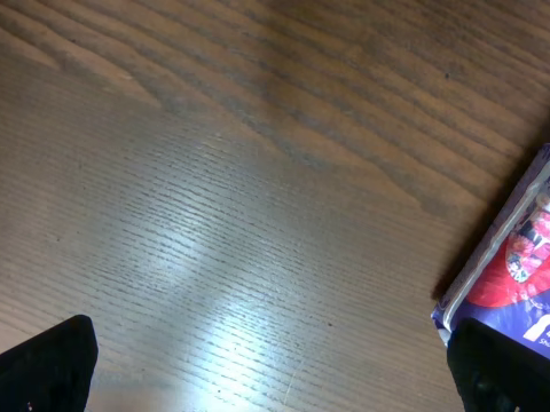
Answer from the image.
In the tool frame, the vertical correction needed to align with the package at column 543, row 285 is 39 mm down.
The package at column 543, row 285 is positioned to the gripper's right.
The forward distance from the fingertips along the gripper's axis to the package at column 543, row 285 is 72 mm.
